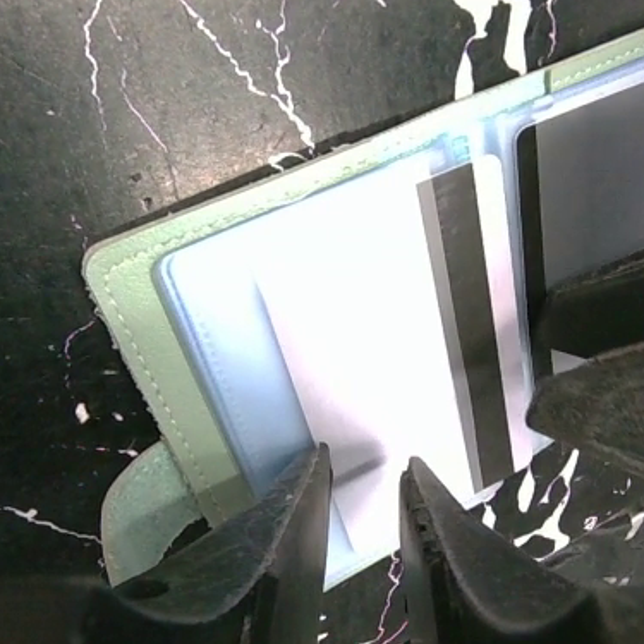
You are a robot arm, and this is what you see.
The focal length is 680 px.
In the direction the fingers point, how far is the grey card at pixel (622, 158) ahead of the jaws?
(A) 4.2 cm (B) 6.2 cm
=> (B)
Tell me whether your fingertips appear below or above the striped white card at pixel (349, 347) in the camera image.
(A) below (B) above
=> (A)
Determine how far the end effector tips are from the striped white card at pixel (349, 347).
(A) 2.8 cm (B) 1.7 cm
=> (A)
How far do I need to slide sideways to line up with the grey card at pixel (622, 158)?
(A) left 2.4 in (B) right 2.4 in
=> (B)
